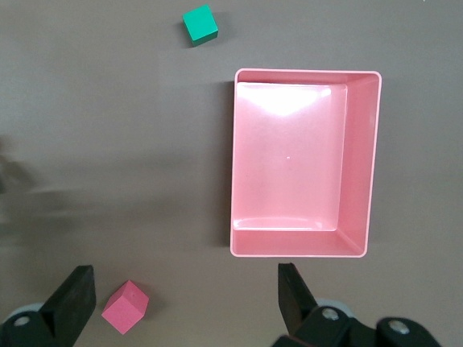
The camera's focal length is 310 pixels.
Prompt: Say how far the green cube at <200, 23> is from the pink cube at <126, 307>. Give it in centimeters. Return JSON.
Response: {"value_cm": 54.9}

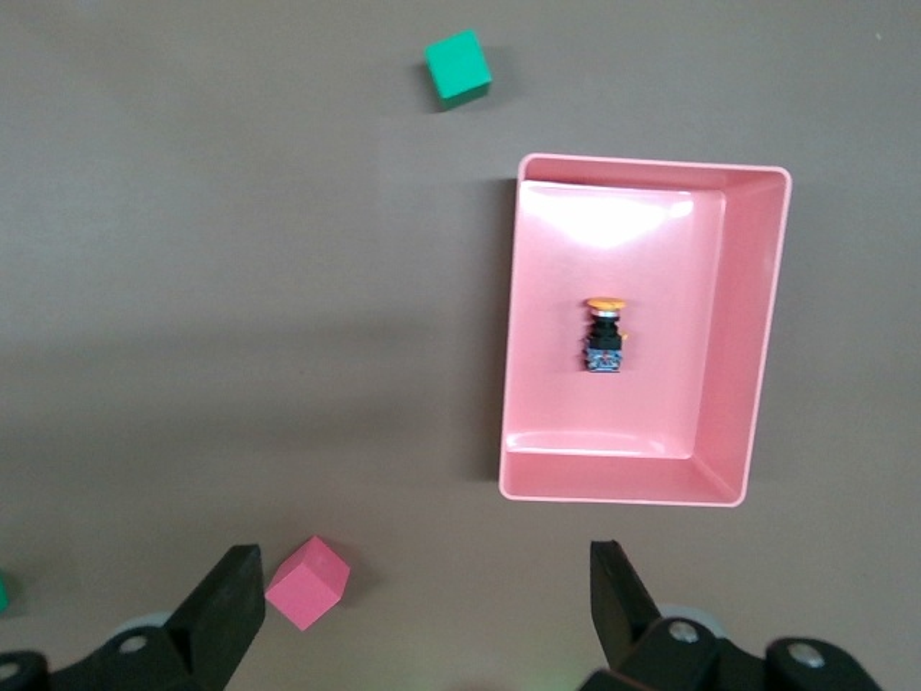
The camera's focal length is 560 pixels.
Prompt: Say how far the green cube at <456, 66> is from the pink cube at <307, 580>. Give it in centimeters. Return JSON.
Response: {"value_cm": 54.6}

